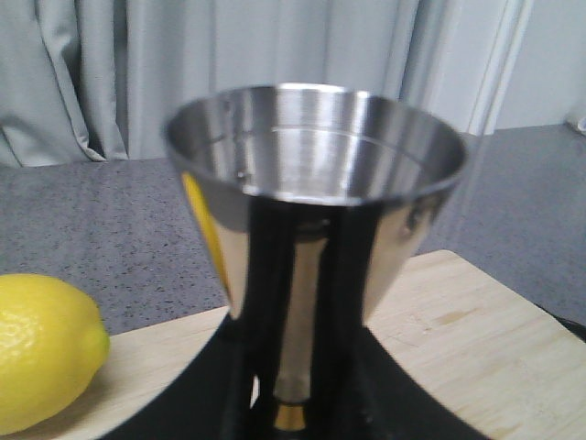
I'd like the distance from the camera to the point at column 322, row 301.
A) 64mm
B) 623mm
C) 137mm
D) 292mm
A)
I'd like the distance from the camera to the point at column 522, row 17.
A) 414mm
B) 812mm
B)
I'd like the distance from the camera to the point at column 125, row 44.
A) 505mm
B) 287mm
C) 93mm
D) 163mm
A)
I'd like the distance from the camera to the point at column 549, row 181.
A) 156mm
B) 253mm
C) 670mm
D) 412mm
C)
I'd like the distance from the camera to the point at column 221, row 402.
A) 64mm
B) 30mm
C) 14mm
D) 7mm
A)
